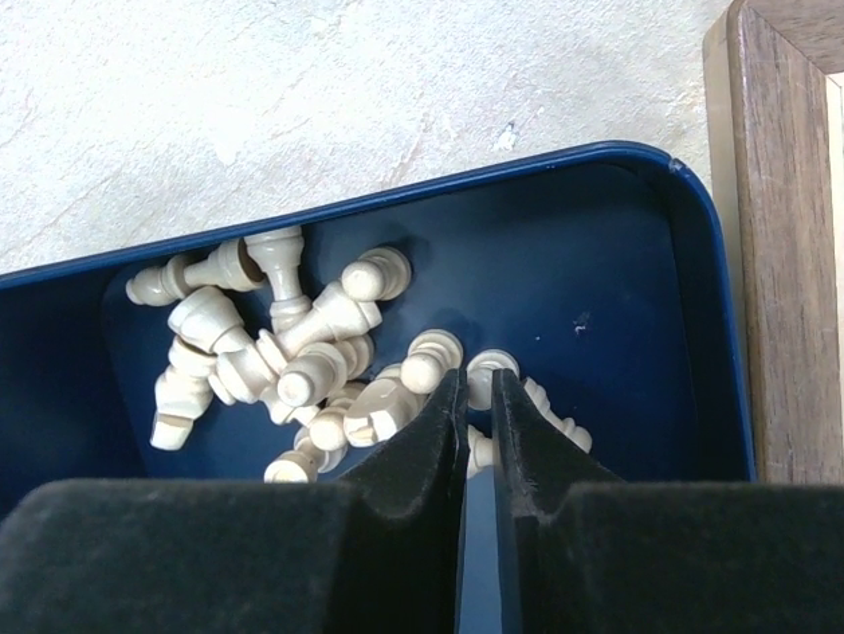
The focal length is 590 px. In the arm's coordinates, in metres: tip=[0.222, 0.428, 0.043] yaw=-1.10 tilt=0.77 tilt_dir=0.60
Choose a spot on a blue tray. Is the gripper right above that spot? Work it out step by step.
Blue tray: pixel (564, 243)
Where the gripper would land: (492, 358)
Gap right in the picture ≈ 0.021 m
Gap up in the picture ≈ 0.034 m
Picture right, in the arm's axes = (cos(yaw), sin(yaw)) = (cos(-1.10), sin(-1.10)) = (0.454, -0.891)
Picture up, in the arm's axes = (-sin(yaw), cos(yaw)) = (0.891, 0.454)
Move = gap right × picture right + gap up × picture up = 0.021 × (0.454, -0.891) + 0.034 × (0.891, 0.454) = (0.040, -0.003) m
Target = tip + move = (0.222, 0.428) + (0.040, -0.003) = (0.262, 0.425) m
Length of the move = √(0.040² + (-0.003)²) = 0.040 m
Lined up (within 0.02 m)? 0.040 ≥ 0.02, so no
